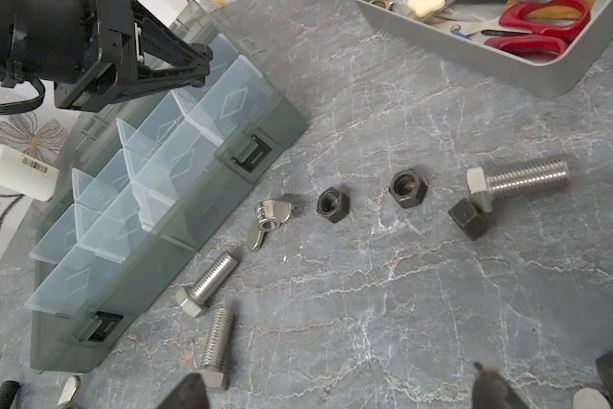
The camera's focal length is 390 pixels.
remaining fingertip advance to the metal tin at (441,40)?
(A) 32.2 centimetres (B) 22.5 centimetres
B
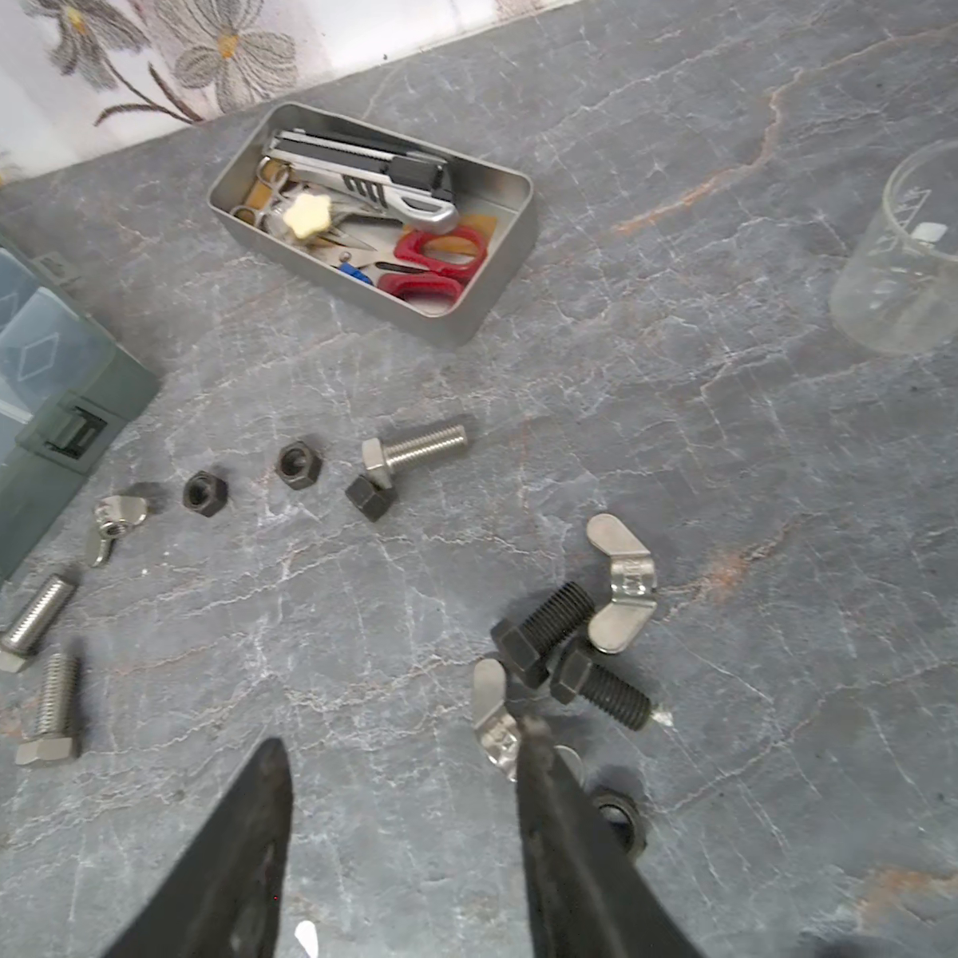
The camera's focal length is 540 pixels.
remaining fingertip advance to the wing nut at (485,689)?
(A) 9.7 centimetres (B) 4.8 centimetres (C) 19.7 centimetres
A
